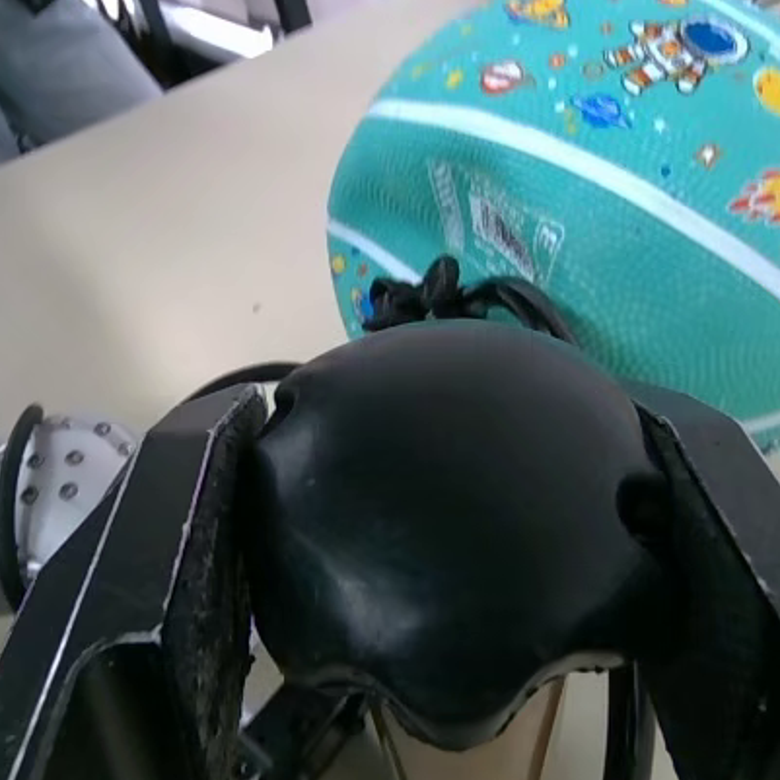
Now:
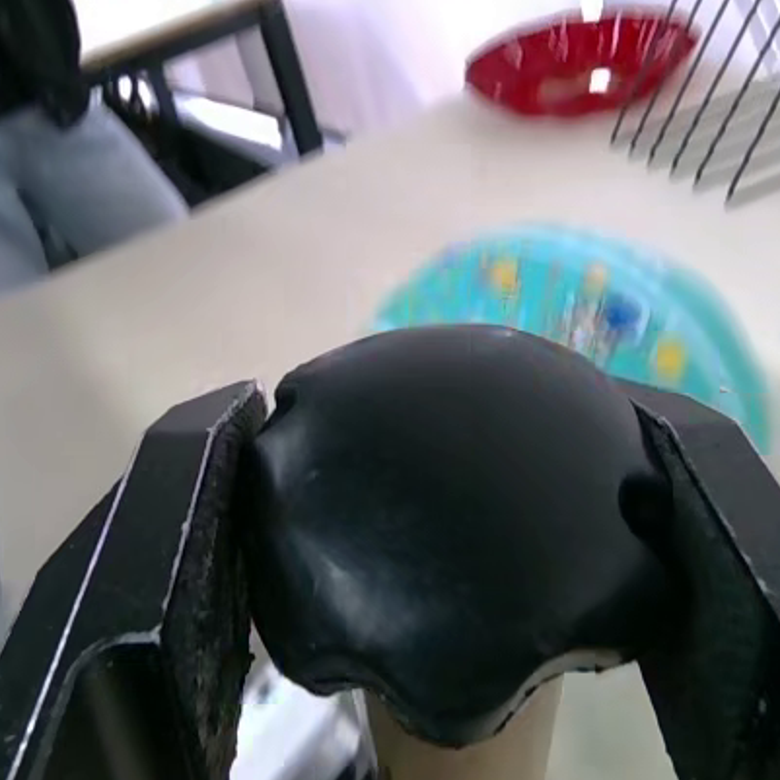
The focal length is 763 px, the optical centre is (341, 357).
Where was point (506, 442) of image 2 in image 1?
on the gripper
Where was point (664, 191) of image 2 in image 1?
hidden
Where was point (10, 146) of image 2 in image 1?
out of view
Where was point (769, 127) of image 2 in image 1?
out of view
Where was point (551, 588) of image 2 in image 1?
on the gripper
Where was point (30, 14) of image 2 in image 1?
out of view
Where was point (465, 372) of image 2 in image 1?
on the gripper
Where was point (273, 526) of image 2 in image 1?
on the gripper
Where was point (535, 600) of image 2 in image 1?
on the gripper
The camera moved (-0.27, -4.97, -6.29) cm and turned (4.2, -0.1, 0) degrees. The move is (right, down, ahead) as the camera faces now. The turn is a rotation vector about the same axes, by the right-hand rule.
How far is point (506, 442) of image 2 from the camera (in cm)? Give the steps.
Same point in image 1: it moves with the camera, so can't triangulate
Depth ≈ 7.2 cm
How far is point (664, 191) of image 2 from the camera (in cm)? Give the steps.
Same point in image 1: hidden, so can't triangulate
Depth ≈ 59.2 cm
